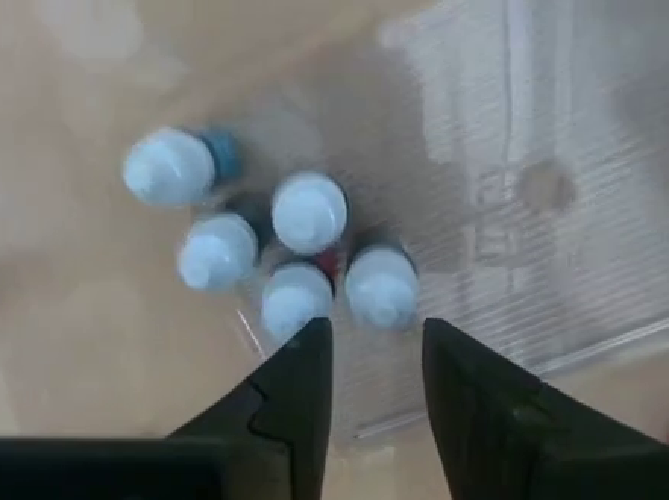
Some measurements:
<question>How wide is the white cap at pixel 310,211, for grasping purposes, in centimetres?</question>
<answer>Around 1.8 centimetres, I'd say.</answer>
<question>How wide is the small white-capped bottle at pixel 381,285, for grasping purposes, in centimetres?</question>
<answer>Around 1.8 centimetres, I'd say.</answer>
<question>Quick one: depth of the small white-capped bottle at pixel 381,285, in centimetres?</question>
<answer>The depth is 11.3 centimetres.</answer>
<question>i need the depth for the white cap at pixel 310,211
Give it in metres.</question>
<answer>Around 0.110 metres.</answer>
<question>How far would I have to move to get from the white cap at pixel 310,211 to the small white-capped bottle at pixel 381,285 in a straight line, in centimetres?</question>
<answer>I get 2.4 centimetres.</answer>
